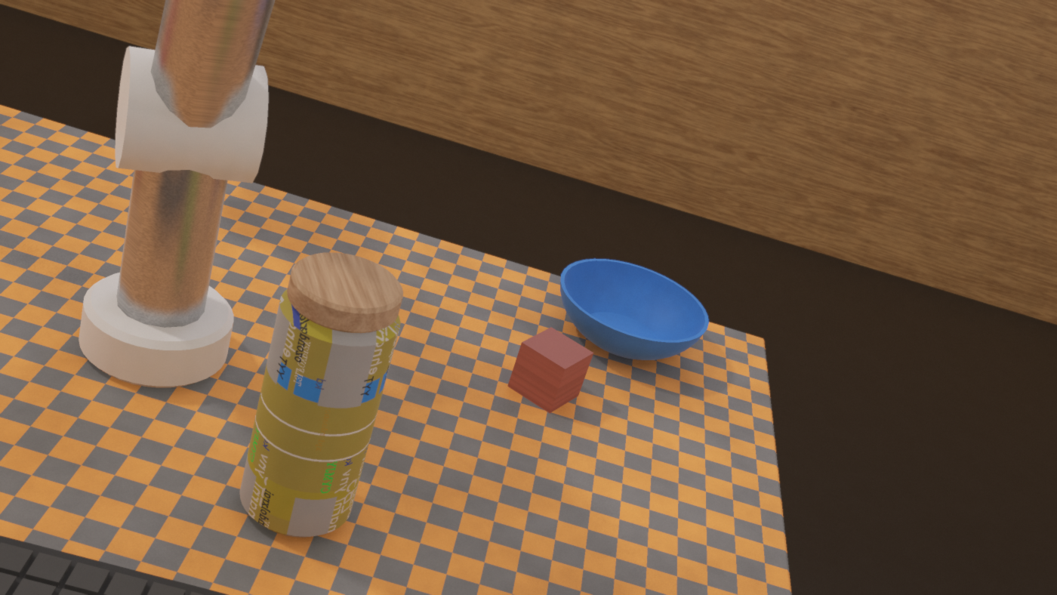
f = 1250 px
**Question:** What's the straight distance from the block at (550, 369) over to the bowl at (631, 309) in cm? Number only.
**Answer:** 18.1

**Question:** From this vantage point, how far off is the jar at (321, 393) in cm? Number only.
**Answer:** 64.2

**Question:** distance from camera to the bowl at (631, 309) in cm? Number only.
**Answer:** 102.6

**Question:** Depth reading at the block at (550, 369) in cm? Number only.
**Answer:** 86.4

**Question:** Could you check which is nearer to the camera, the point at (214, 409) or the point at (920, 355)?
**Answer:** point at (214, 409)

**Question:** Estimate depth: the point at (984, 264). Use cm. Number only.
**Answer:** 364.3

**Question:** Report the point-to-point distance between the jar at (321, 393) and the point at (984, 264). Use cm. Number only.
**Answer:** 333.0

